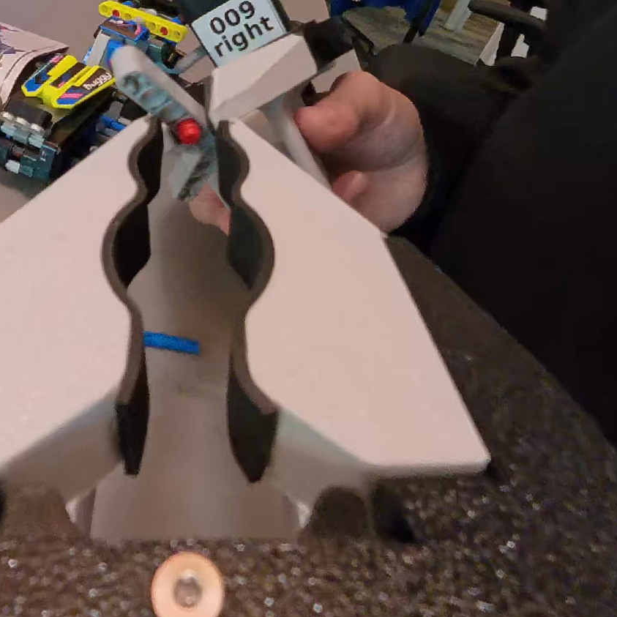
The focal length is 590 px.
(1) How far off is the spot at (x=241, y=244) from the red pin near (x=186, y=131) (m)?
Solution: About 0.050 m apart.
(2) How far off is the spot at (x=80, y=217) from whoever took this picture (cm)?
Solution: Looks like 9.3 cm.
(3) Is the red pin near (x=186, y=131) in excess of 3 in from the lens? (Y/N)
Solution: Y.
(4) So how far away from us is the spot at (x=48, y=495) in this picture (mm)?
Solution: I'd estimate 61 mm.
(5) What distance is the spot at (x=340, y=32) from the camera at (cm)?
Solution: About 21.9 cm.
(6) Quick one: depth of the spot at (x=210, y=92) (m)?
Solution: 0.152 m or so.
